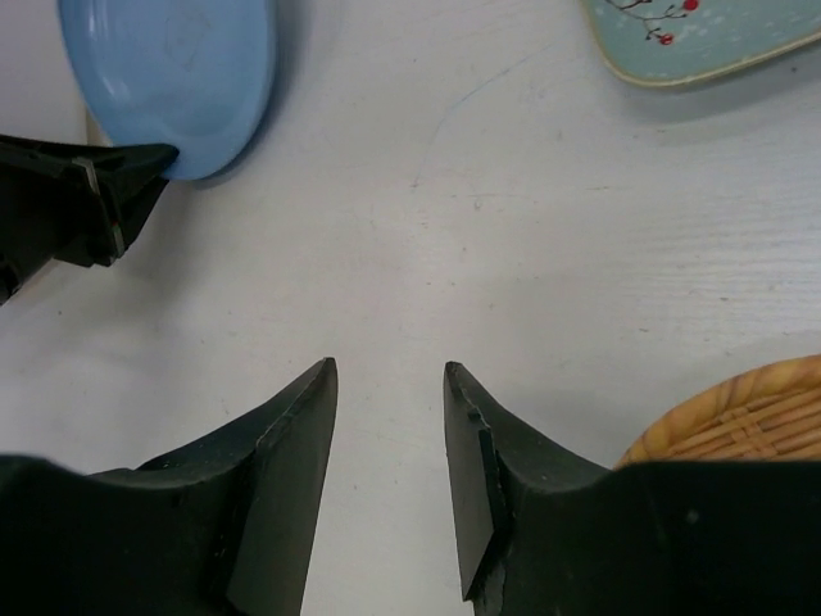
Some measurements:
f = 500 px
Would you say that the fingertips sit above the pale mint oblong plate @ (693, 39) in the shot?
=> no
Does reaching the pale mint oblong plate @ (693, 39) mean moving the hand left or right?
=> right
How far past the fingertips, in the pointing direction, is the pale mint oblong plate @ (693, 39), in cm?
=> 10.7cm
